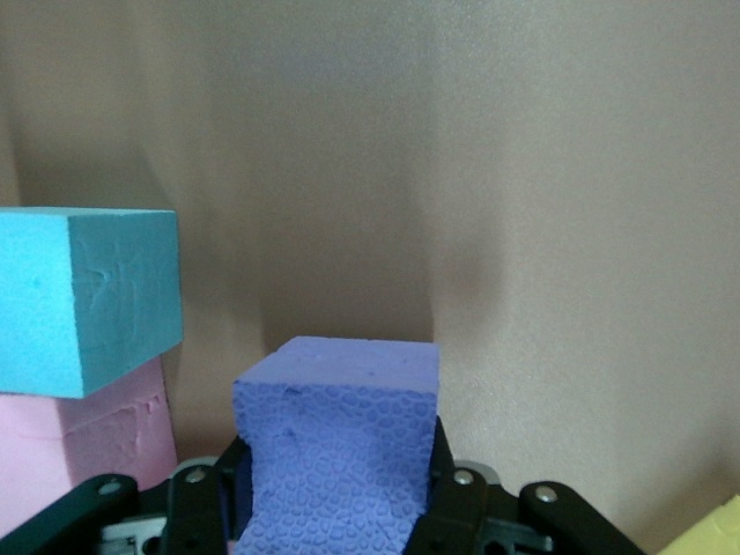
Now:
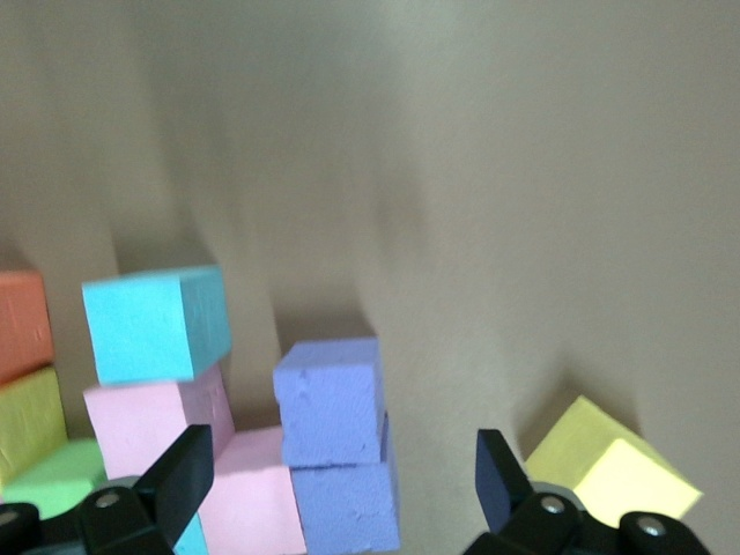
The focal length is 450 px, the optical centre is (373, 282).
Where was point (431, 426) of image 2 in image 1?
hidden
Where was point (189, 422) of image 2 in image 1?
[76, 469]
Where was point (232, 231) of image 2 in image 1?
[200, 153]
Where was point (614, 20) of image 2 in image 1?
out of view
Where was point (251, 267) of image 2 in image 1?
[224, 215]
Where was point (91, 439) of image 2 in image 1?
out of view
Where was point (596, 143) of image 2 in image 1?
out of view
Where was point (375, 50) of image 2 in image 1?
out of view
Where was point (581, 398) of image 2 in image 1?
[737, 499]
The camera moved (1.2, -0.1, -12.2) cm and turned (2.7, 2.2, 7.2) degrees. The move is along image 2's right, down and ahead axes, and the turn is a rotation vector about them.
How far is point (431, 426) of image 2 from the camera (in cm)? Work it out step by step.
Same point in image 1: hidden, so can't triangulate
Depth by eye ≈ 32.0 cm
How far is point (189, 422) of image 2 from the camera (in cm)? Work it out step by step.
Same point in image 1: (76, 469)
Lens distortion: small
Without the rotation = (76, 469) rotated by (-2.7, -2.2, -7.2) degrees = (72, 539)
Disparity in x = 72 − 189 = -117 px
Pixels from centre = 72 − 373 = -301 px
Depth = (focal length × move right − pixels from centre × move ahead) ÷ disparity = (450 × 1.2 − (-301) × (-12.2)) ÷ (-117) = (540 − 3672.2) ÷ (-117) = -3132.2 ÷ (-117) = 26.8 cm
